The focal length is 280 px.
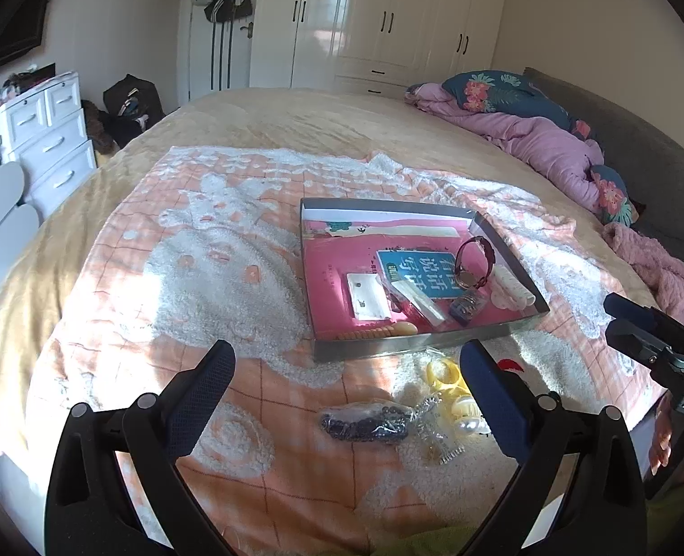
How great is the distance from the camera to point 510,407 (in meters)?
0.068

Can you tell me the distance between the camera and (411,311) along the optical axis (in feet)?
0.966

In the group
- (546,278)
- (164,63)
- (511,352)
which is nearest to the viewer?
(511,352)

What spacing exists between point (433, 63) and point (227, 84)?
225.3 cm

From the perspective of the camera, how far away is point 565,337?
29.7 cm

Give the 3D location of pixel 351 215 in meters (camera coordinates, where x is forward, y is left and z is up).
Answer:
(0.410, -0.014, 0.093)

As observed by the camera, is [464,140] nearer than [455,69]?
Yes

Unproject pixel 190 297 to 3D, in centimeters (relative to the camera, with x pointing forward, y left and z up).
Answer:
(27.4, 16.6, -2.3)

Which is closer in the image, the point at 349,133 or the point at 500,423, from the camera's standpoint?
the point at 500,423

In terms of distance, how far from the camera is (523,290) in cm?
30.4

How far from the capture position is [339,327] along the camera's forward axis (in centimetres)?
28.0

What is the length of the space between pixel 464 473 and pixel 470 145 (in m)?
1.131

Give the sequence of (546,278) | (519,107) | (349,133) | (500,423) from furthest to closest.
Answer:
1. (519,107)
2. (349,133)
3. (546,278)
4. (500,423)

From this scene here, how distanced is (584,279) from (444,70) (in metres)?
2.694

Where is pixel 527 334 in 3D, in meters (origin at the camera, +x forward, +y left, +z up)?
(0.305, -0.246, -0.078)

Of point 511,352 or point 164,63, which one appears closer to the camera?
point 511,352

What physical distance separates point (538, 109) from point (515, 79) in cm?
25.3

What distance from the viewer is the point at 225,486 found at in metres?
0.154

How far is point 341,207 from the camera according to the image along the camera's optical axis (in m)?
0.399

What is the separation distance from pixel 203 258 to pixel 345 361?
0.693ft

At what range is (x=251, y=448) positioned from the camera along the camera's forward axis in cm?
17.3

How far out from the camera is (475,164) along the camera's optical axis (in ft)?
2.522

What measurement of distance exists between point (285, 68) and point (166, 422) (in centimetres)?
279.0
